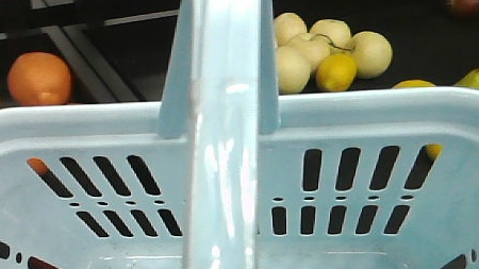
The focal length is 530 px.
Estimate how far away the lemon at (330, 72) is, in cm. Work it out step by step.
Physical size: about 6.6 cm
Edge pixels: (316, 72), (356, 72)
Size in pixels = 356 - 316 = 40 px
Distance = focal length * physical size / size in pixels = 530 * 6.6 / 40 = 87.5 cm
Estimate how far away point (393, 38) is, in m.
1.099
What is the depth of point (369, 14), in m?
1.200
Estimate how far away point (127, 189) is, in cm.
29.0
